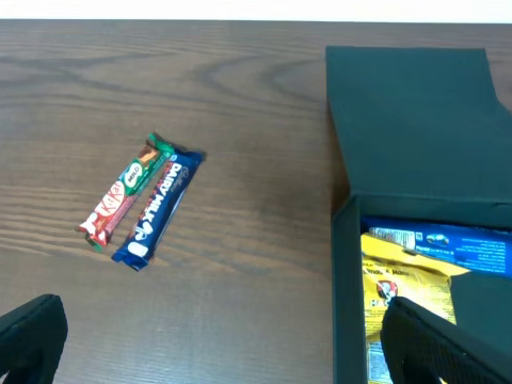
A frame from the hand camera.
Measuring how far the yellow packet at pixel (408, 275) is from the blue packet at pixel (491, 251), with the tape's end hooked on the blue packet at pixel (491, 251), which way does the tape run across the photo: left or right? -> left
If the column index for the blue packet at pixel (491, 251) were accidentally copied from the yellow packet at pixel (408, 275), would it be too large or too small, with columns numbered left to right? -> too small
